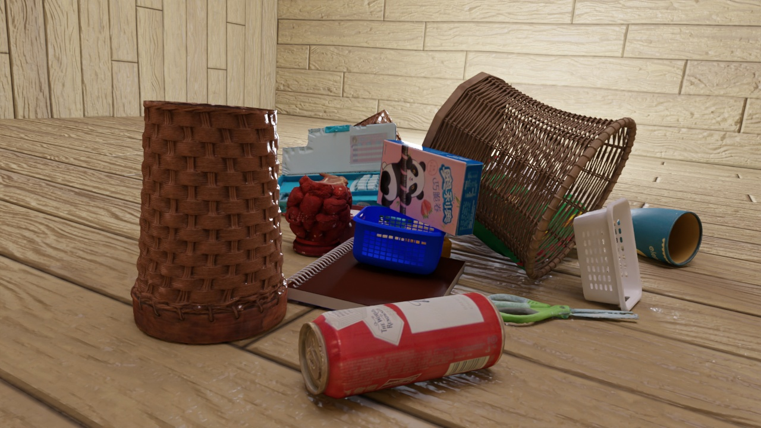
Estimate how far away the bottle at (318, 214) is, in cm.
78.0
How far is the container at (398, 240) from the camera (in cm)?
68.8
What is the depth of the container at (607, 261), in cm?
66.8
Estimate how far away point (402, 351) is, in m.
0.418
